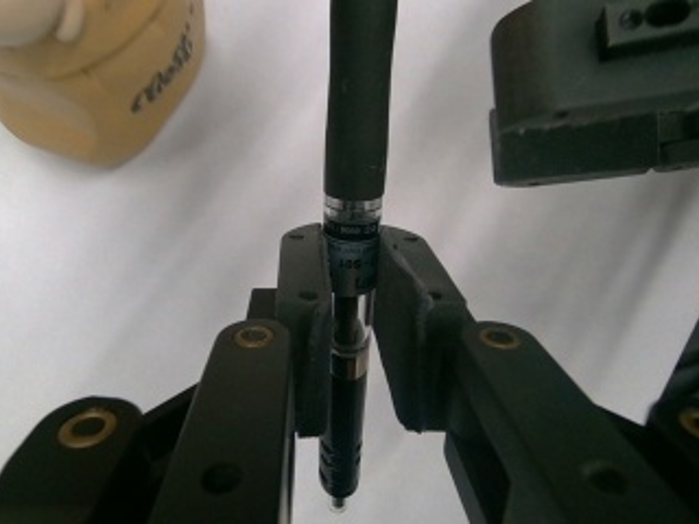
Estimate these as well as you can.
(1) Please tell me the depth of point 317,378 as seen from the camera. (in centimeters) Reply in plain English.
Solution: The distance from the camera to point 317,378 is 7.8 centimeters.
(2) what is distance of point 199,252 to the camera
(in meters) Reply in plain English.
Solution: The camera is separated from point 199,252 by 0.179 meters.
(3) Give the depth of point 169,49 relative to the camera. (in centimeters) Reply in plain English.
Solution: Point 169,49 sits 14.5 centimeters from the camera.
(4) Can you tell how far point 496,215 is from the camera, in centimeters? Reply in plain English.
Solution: The depth of point 496,215 is 20.3 centimeters.
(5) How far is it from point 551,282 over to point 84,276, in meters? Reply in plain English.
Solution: Point 551,282 and point 84,276 are 0.186 meters apart.
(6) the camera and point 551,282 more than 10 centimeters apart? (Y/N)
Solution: Y.
